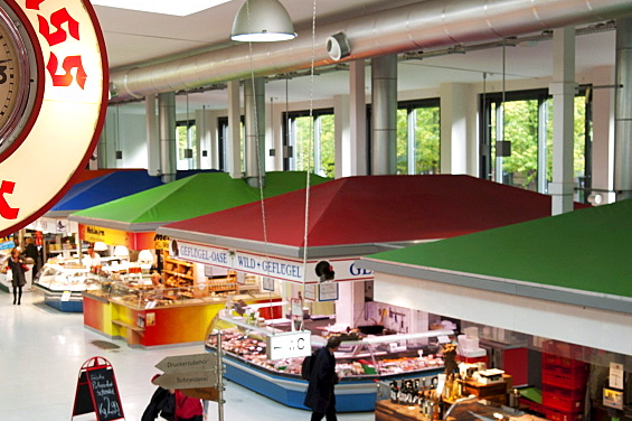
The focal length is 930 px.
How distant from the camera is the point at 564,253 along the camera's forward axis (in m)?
8.80

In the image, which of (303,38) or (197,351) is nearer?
(303,38)

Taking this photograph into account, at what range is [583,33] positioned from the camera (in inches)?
548

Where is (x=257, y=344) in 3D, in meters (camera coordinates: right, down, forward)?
(-1.01, 2.33, 16.03)

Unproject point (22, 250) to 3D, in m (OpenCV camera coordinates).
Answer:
(-9.12, 1.23, 28.53)

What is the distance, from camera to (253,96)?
56.8ft

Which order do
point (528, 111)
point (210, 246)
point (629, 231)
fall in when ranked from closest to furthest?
point (629, 231) < point (210, 246) < point (528, 111)

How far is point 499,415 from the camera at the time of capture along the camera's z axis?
34.7ft

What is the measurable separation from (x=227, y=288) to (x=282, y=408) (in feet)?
21.1

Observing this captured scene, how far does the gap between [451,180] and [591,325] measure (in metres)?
6.67

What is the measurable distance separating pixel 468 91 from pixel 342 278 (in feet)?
43.2

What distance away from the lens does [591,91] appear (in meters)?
20.5

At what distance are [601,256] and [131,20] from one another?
8.08 meters

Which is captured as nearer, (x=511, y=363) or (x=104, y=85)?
(x=104, y=85)

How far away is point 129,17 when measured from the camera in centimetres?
1332

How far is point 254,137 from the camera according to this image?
685 inches

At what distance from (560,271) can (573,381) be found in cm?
376

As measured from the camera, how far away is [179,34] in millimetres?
15324

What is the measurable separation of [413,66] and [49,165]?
57.2 feet

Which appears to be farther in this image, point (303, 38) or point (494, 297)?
point (303, 38)

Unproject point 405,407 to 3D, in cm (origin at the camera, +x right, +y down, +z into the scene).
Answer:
(108, 238, 1120)

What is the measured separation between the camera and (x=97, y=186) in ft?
73.2

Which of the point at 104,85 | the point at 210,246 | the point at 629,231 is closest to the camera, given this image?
the point at 104,85
